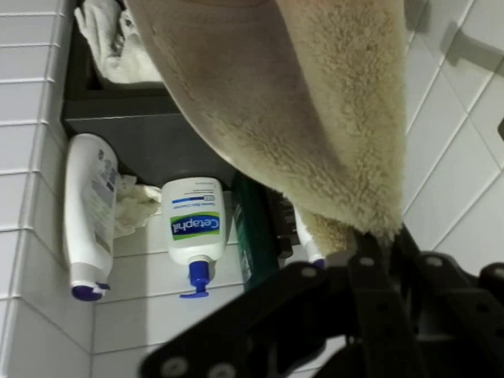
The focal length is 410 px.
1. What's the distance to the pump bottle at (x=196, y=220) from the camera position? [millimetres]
Estimated at 671 mm.
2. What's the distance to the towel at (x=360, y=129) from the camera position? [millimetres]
Estimated at 134 mm.
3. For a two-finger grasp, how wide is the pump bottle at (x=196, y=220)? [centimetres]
My estimate is 9.1 cm.
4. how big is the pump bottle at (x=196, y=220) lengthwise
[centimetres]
Maybe 19.9 cm.
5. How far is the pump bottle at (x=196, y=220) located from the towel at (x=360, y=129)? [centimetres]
57.3 cm
